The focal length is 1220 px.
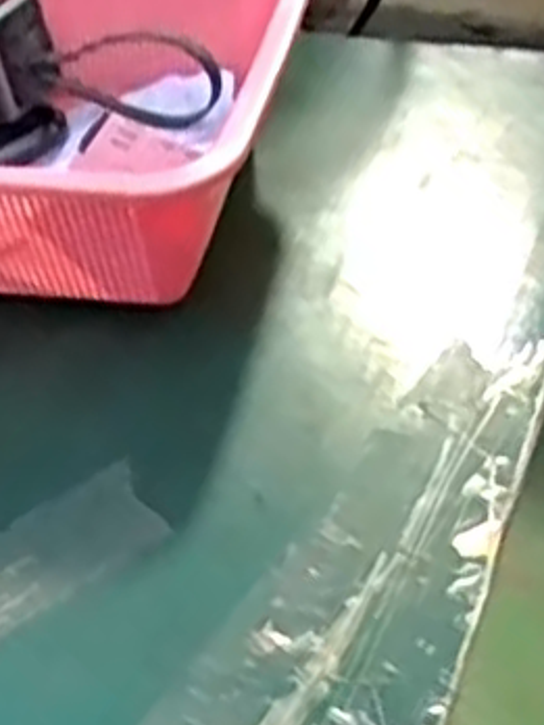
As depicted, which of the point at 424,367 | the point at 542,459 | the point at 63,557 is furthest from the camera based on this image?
the point at 542,459

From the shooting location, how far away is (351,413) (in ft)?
1.574

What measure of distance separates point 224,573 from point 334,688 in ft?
0.206

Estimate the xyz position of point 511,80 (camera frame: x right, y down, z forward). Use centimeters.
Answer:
(12.0, -14.0, 66.1)

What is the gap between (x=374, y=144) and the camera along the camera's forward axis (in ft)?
2.053

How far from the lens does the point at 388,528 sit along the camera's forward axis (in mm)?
430

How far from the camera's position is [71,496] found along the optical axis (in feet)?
1.480

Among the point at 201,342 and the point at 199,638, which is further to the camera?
the point at 201,342

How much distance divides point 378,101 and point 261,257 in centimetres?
14.1

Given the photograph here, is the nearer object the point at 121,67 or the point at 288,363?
the point at 288,363

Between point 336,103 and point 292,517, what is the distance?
11.40 inches

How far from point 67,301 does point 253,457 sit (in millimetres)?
128

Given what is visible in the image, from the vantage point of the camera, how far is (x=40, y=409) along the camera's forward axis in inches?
19.45

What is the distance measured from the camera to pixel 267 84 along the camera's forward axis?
1.673 ft

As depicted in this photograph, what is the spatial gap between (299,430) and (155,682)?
0.415 feet

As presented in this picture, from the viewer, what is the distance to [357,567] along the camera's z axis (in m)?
0.418

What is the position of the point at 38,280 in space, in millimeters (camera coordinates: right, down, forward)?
(-99, -35, 523)

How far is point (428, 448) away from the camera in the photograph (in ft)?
1.525

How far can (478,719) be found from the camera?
1184mm

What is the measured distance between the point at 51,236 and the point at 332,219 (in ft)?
0.476

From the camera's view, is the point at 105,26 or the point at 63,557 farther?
the point at 105,26

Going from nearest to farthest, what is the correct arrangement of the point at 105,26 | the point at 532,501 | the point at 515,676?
1. the point at 105,26
2. the point at 515,676
3. the point at 532,501

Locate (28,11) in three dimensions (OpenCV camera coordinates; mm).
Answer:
(-115, -162, 592)
